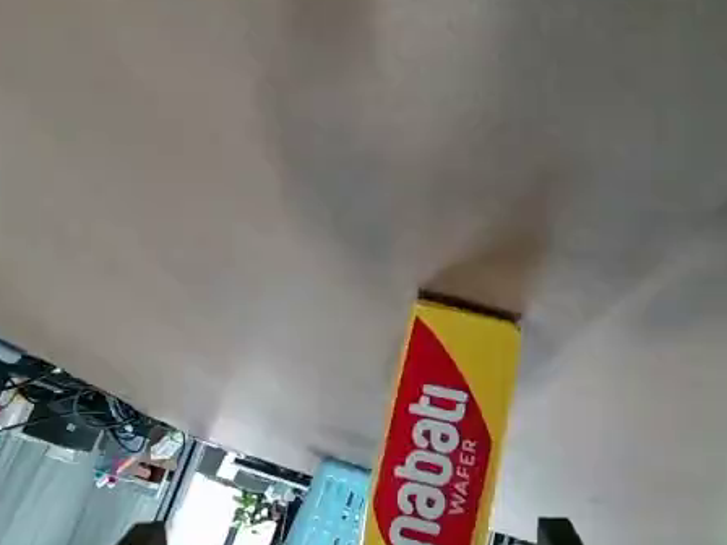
Q1. how much farther is the point at (369, 188) compared to the point at (606, 42)
A1. ~62 millimetres

Q2. How far is it from the box at (440, 463) over to the point at (460, 477)?
A2. ~7 millimetres

Q3. Tell me which of the point at (336, 362) and the box at (440, 463) is more distant from the lens.
A3. the point at (336, 362)

